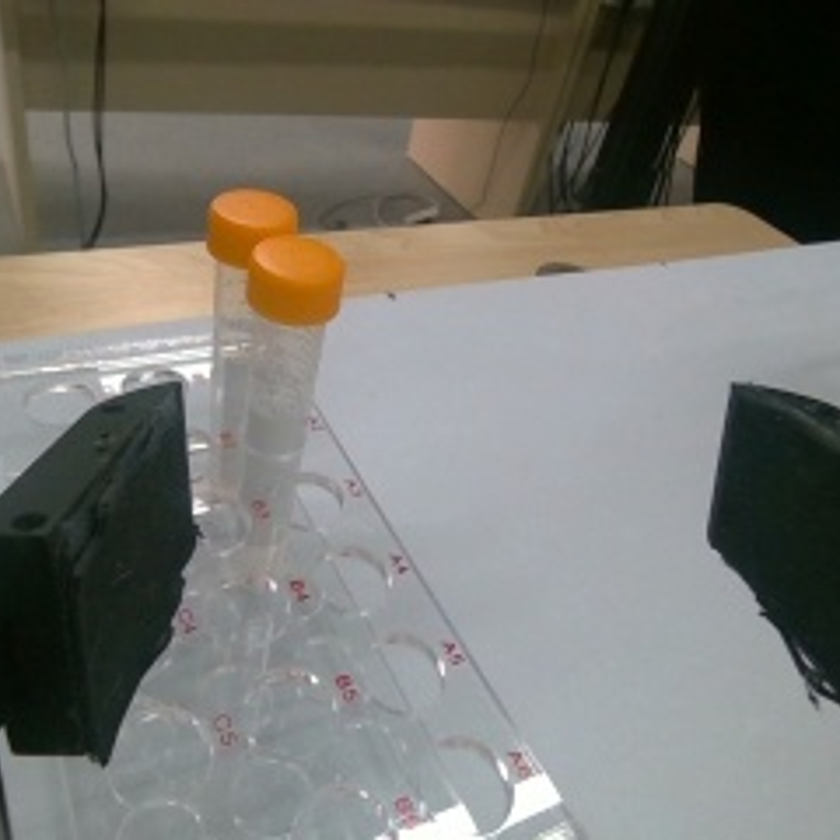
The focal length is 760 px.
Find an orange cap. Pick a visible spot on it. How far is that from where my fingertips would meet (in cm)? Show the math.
Where the fingertips would meet: at (442, 463), depth ≈ 11.2 cm
Orange cap: at (295, 288), depth ≈ 15.7 cm
Ahead = object depth − fingertip depth = 15.7 − 11.2 = 4.5 cm
Right of the fingertips ≈ -2.6 cm
Down from the fingertips ≈ -3.3 cm
Total distance = √(ahead² + right² + down²) = √(4.5² + (-2.6)² + (-3.3)²) = 6.2 cm
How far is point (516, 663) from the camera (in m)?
0.238
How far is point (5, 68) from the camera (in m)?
1.271
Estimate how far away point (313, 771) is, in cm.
13.4
